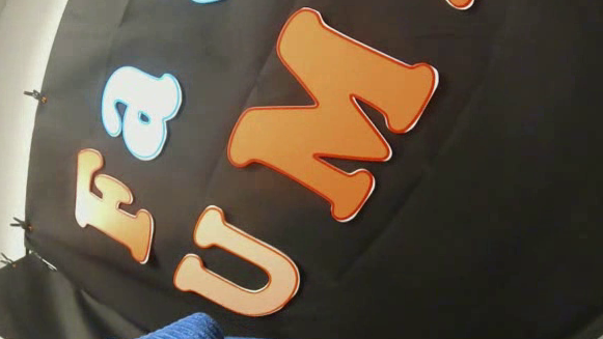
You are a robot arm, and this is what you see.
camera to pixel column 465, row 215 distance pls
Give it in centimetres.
~66.4 cm.
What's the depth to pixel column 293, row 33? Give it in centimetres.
~62.0 cm.
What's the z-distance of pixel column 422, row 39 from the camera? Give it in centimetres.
~58.0 cm.
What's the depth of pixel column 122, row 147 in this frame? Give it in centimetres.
~76.0 cm.
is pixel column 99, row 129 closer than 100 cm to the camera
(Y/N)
Y.
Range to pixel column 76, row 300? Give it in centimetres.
~82.4 cm.
